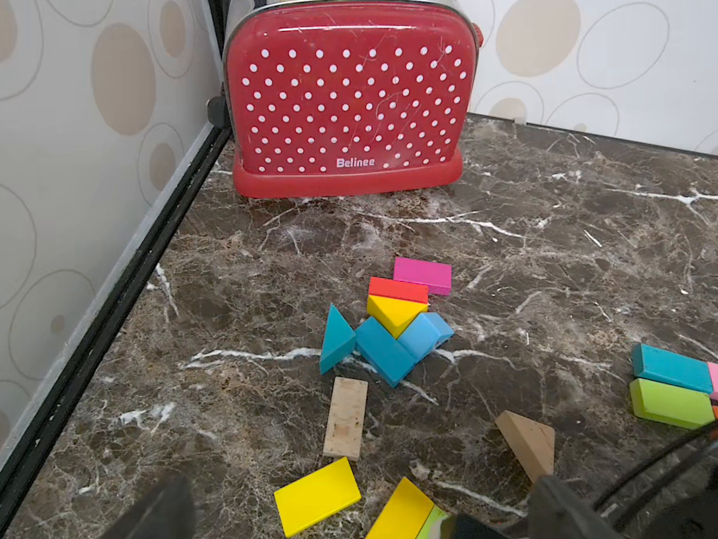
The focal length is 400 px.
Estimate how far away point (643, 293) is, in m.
0.432
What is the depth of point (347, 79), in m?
0.373
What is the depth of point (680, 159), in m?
0.559
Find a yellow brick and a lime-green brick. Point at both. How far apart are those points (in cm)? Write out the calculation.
Yellow brick: pixel (326, 491), depth ≈ 30.2 cm
Lime-green brick: pixel (662, 402), depth ≈ 35.0 cm
Gap across the image ≈ 29.8 cm
Depth gap = 35.0 − 30.2 = 4.8 cm
Straight-line distance = √(gap across the image² + depth gap²) = √(29.8² + 4.8²) = 30.2 cm
